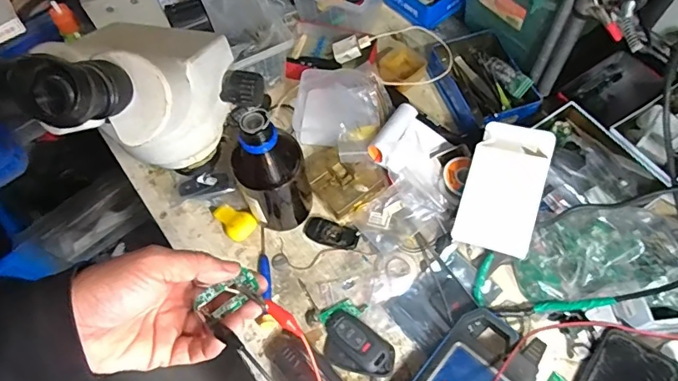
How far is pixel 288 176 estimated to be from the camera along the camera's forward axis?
0.514 metres

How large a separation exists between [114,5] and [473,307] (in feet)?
1.558

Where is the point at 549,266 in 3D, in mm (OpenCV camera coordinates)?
(232, 83, 527)

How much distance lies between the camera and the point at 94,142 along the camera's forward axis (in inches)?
42.12

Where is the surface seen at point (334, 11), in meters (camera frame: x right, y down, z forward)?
(-0.007, -0.265, 0.709)

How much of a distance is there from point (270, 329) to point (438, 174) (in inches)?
11.04

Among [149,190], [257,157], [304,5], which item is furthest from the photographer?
[304,5]

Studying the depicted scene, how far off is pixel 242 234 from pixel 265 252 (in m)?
0.038

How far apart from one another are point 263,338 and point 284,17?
0.477m

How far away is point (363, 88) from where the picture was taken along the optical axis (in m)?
0.607

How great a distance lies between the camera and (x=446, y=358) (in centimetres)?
49.5

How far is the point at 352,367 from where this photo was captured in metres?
0.522

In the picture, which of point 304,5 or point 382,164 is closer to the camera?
point 382,164

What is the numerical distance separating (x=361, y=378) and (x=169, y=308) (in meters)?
0.260

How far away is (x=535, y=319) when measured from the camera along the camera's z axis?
535mm

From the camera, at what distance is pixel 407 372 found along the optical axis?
521mm

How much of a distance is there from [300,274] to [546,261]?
0.929ft

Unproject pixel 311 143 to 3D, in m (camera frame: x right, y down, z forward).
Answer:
(-0.038, -0.065, 0.654)

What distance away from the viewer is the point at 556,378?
509mm

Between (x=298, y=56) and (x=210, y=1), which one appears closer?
(x=210, y=1)

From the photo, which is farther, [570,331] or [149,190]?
[149,190]

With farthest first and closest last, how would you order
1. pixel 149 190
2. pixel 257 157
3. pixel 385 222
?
pixel 149 190
pixel 385 222
pixel 257 157

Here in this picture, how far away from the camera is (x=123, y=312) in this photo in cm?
30.1
